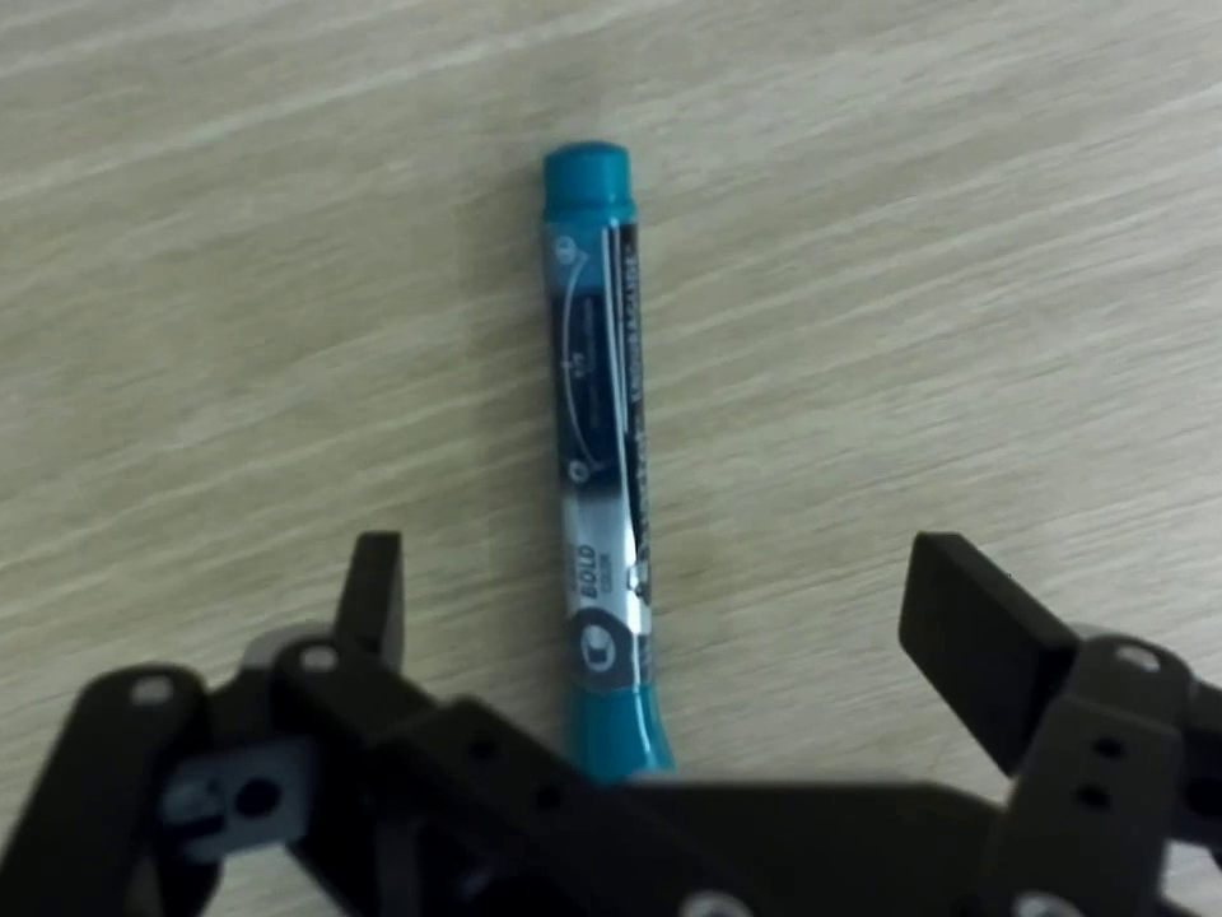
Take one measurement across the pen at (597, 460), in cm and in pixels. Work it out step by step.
True size ≈ 1.5 cm
Edge pixels: (558, 463), (644, 458)
Size in pixels = √((644 - 558)² + (463 - 458)²) = 86 px
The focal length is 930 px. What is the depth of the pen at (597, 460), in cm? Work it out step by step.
Depth = focal length · true size / size in pixels = 930 · 1.5 / 86 = 16.2 cm
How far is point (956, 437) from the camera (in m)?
0.18
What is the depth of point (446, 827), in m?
0.09
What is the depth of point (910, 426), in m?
0.18
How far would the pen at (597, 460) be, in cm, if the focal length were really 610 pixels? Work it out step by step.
Depth = focal length · true size / size in pixels = 610 · 1.5 / 86 = 10.6 cm
